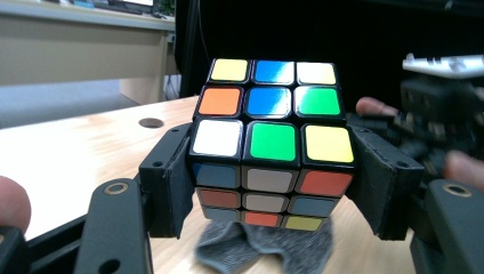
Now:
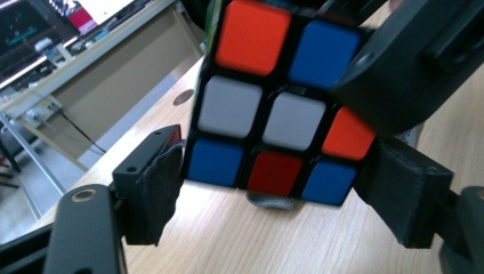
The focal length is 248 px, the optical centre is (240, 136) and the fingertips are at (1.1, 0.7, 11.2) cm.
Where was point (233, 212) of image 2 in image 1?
[171, 256]
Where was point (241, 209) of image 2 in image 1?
[180, 256]
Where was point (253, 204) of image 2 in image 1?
[196, 256]
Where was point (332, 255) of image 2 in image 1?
out of view
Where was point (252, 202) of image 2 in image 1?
[196, 253]
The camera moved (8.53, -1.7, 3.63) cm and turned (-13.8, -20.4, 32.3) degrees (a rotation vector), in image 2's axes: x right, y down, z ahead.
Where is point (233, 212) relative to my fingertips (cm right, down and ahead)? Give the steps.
Match in image 1: (171, 256)
Lens distortion: small
With the camera's turn undone = (171, 256) rotated by (13.8, 20.4, -32.3) degrees = (312, 185)
Shift in x = 312 - 233 = 79 px
Pixels from centre = 312 - 240 = 72 px
Depth = (focal length * move right - pixels from centre * move ahead) / shift = (248 * 8.53 - 72 * 3.63) / 79 = (2115.44 - 261.36) / 79 = 1854.08 / 79 = 23.5 cm
Right of the camera = (x - centre x) * depth / focal length = (233 - 240) * 23.5 / 248 = -0.7 cm
Down from the camera = (y - centre y) * depth / focal length = (212 - 136) * 23.5 / 248 = 7.2 cm
From the fingertips = (right, down, depth) - fingertips = (-0.7, 7.2, 23.5) - (1.1, 0.7, 11.2) = (-1.8, 6.5, 12.3) cm
If I closed now, would that point be between the fingertips? no
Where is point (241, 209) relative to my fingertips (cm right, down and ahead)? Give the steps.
Match in image 1: (180, 256)
Lens distortion: small
With the camera's turn undone = (180, 256) rotated by (13.8, 20.4, -32.3) degrees = (319, 181)
Shift in x = 319 - 241 = 78 px
Pixels from centre = 319 - 240 = 79 px
Depth = (focal length * move right - pixels from centre * move ahead) / shift = (248 * 8.53 - 79 * 3.63) / 78 = (2115.44 - 286.77) / 78 = 1828.67 / 78 = 23.4 cm
Right of the camera = (x - centre x) * depth / focal length = (241 - 240) * 23.4 / 248 = 0.1 cm
Down from the camera = (y - centre y) * depth / focal length = (209 - 136) * 23.4 / 248 = 6.9 cm
From the fingertips = (right, down, depth) - fingertips = (0.1, 6.9, 23.4) - (1.1, 0.7, 11.2) = (-1.0, 6.2, 12.2) cm
If I closed now, would that point be between the fingertips? no
